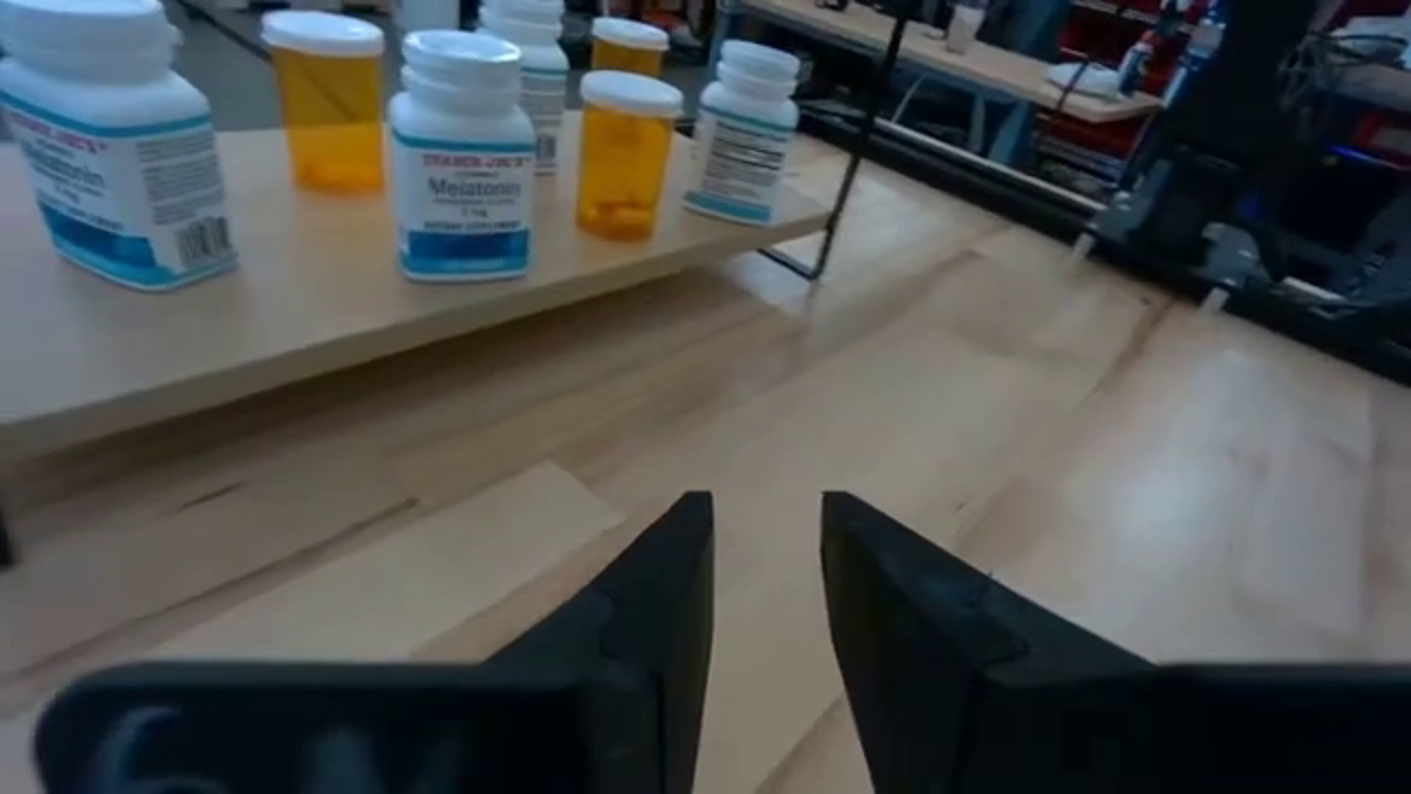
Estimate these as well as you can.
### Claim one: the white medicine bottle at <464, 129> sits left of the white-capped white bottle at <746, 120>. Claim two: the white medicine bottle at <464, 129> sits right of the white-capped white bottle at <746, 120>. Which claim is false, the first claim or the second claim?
The second claim

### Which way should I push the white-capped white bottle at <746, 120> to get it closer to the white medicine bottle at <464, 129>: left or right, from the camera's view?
Left

